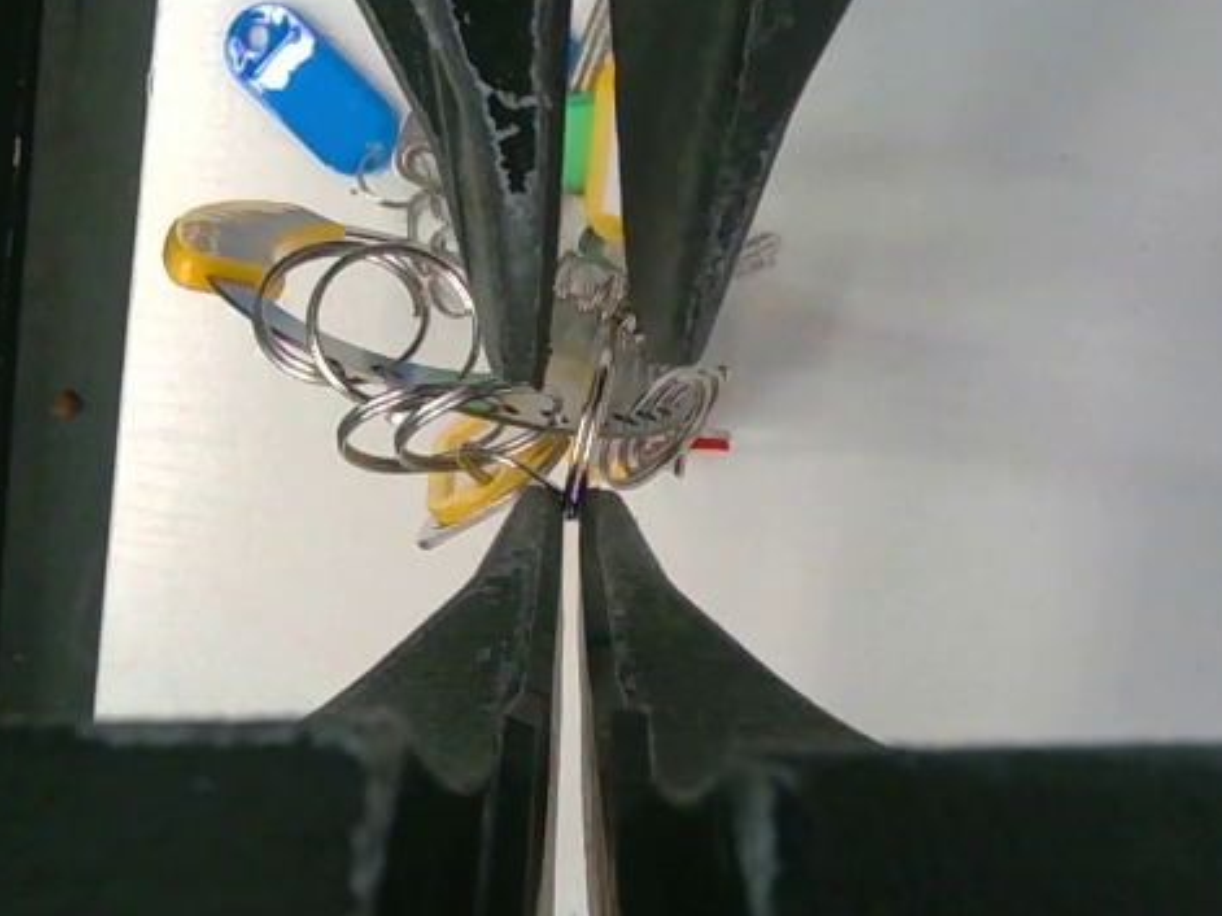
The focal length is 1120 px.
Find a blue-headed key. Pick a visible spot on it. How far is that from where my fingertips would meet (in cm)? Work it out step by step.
Where the fingertips would meet: pixel (569, 511), depth ~ 14.9 cm
Blue-headed key: pixel (304, 84), depth ~ 27.4 cm
Forward = object depth - fingertip depth = 27.4 - 14.9 = 12.5 cm
Right of the fingertips ~ -6.7 cm
Down from the fingertips ~ -9.0 cm
Distance = sqrt(forward**2 + right**2 + down**2) = sqrt(12.5**2 + (-6.7)**2 + (-9.0)**2) = 16.8 cm
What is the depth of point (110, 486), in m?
0.30
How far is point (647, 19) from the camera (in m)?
0.12
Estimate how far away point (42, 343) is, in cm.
29.6
